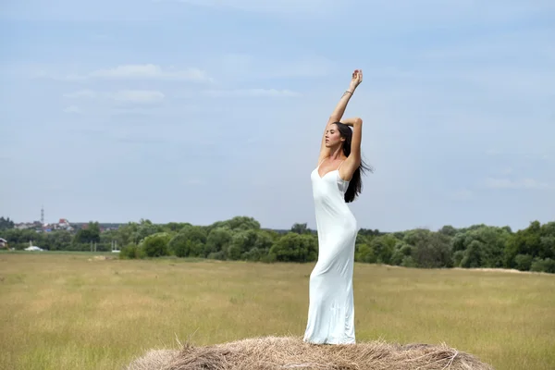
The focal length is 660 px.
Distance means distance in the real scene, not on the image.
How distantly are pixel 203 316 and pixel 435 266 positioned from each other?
161 feet

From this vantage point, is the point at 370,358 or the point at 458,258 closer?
the point at 370,358

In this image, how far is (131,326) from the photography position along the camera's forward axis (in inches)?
579

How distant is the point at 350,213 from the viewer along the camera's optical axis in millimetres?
8539

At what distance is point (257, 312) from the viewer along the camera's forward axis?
17172 mm

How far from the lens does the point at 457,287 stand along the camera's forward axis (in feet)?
91.4

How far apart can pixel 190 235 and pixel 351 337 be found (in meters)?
61.7

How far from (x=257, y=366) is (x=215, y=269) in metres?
29.9

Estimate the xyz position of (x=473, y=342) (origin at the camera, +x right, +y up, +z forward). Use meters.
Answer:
(3.95, -3.19, 13.44)

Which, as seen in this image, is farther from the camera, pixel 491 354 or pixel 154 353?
pixel 491 354

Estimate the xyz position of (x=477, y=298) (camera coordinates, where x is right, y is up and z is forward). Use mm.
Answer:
(6955, -3936, 23094)

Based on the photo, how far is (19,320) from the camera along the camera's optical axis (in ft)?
51.5

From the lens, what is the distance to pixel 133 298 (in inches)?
806

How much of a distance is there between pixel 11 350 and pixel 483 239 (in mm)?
54067

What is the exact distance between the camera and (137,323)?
15117 millimetres

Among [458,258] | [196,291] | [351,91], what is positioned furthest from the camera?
[458,258]

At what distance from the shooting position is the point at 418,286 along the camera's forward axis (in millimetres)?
28375

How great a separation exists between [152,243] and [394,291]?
4733cm

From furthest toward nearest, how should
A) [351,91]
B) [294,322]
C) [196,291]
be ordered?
[196,291] > [294,322] > [351,91]

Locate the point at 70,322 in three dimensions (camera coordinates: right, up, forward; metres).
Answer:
(-4.83, -3.21, 15.55)

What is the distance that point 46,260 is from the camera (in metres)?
43.7

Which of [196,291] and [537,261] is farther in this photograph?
[537,261]

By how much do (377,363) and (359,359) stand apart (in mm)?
228
